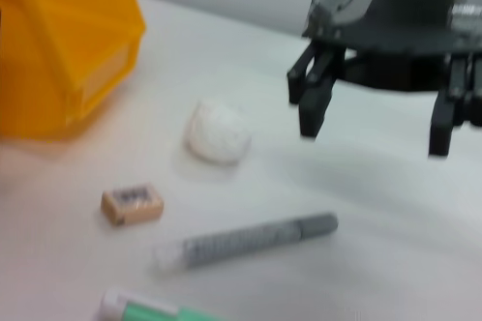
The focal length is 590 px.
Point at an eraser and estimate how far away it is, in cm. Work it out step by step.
Position in the image: (138, 204)
Edge pixels: (102, 209), (161, 200)
Span in the image = sqrt((161 - 102)^2 + (209 - 200)^2) = 60 px
Physical span: about 3.6 cm
Depth = focal length * physical span / span in the image = 590 * 3.6 / 60 = 35.4 cm
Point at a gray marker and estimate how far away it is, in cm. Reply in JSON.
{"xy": [195, 252], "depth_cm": 33.8}
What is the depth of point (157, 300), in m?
0.315
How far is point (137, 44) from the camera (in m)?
0.497
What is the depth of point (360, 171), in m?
0.497
